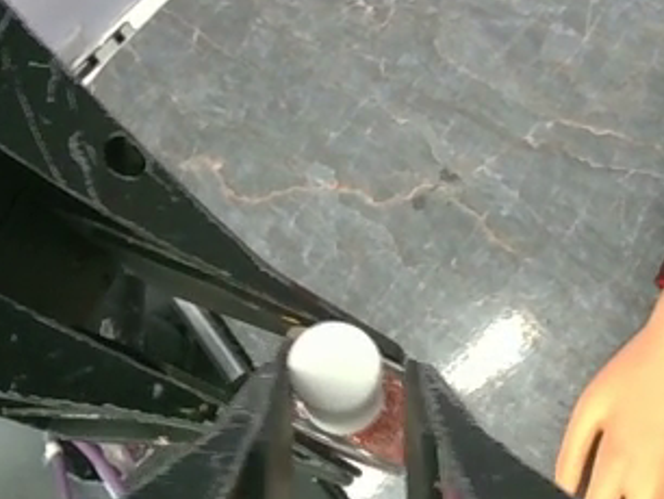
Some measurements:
Prompt: Give the depth of the spot at pixel x=196, y=424 relative to the camera.
(1) 11.6 centimeters
(2) 17.1 centimeters
(3) 25.3 centimeters
Response: 2

Prompt: I want to know how far the spot at pixel x=315, y=53 is from the camera.
(1) 63.9 centimeters
(2) 257.2 centimeters
(3) 128.2 centimeters
Response: 1

Prompt: What's the range from the camera to the spot at pixel x=372, y=118?
(1) 60.8 centimeters
(2) 89.5 centimeters
Response: 1

Prompt: Depth estimate for the spot at pixel x=439, y=363, please.
(1) 35.7 centimeters
(2) 54.5 centimeters
Response: 2

Prompt: From where this photo was taken, how far away is the spot at pixel x=615, y=335?
(1) 25.1 centimeters
(2) 51.3 centimeters
(3) 6.0 centimeters
(4) 12.3 centimeters
Response: 2

